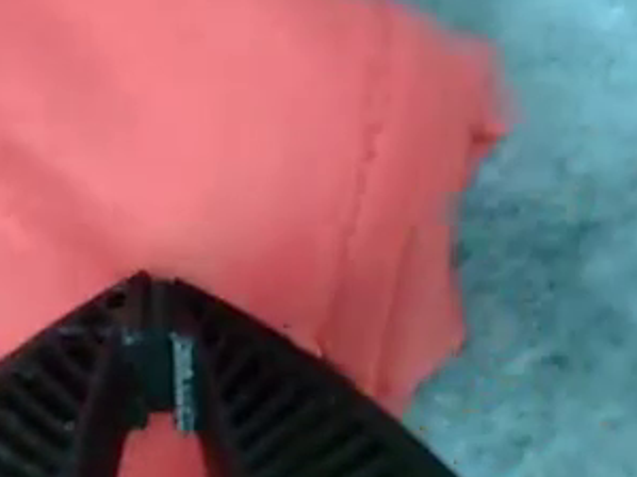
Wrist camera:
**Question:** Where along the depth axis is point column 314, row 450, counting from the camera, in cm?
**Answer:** 9.9 centimeters

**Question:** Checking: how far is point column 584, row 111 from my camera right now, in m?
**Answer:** 0.112 meters

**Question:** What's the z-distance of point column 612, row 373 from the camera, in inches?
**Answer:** 5.1 inches

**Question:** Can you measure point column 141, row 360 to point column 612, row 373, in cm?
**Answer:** 6.1 centimeters

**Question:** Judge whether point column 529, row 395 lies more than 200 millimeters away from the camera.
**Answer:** no

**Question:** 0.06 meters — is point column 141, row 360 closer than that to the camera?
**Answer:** no

